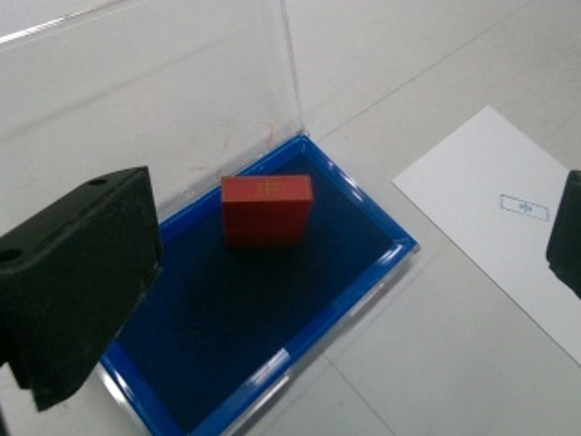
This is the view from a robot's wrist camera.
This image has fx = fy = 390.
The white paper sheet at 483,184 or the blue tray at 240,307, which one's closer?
The blue tray, by the look of it.
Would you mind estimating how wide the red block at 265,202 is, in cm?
It's about 3.3cm across.
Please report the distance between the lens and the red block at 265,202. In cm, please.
It's about 14.4cm away.
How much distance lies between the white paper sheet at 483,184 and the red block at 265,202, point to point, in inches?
Close to 5.8in.
